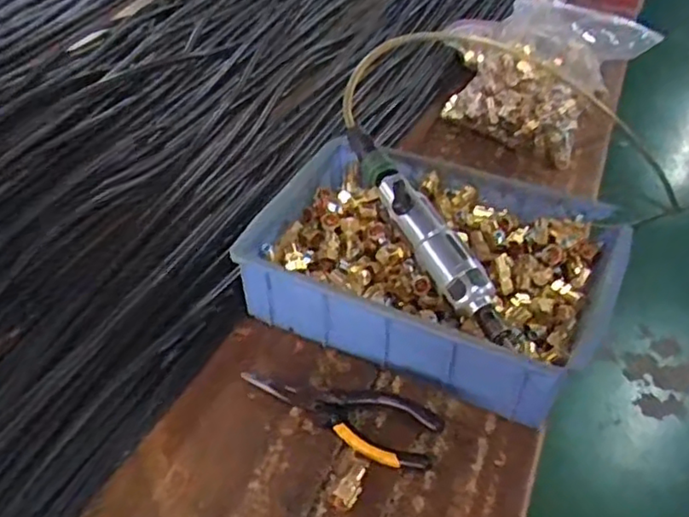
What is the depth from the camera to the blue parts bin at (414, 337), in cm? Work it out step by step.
Edges: (266, 204), (603, 338)
Actual span parallel to the image plane ≈ 32.8 cm
Apparent span = sqrt((603 - 266)^2 + (338 - 204)^2) = 363 px
Focal length ≈ 660 px
Distance from the camera = focal length * actual span / apparent span = 660 * 32.8 / 363 = 59.6 cm
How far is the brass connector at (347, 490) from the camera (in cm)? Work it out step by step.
Edges: (364, 466), (337, 507)
Actual span parallel to the image plane ≈ 3.5 cm
Apparent span = sqrt((364 - 337)^2 + (507 - 466)^2) = 49 px
Distance from the camera = focal length * actual span / apparent span = 660 * 3.5 / 49 = 47.1 cm
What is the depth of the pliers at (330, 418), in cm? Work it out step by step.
Edges: (253, 373), (433, 432)
Actual span parallel to the image plane ≈ 15.1 cm
Apparent span = sqrt((433 - 253)^2 + (432 - 373)^2) = 189 px
Distance from the camera = focal length * actual span / apparent span = 660 * 15.1 / 189 = 52.7 cm
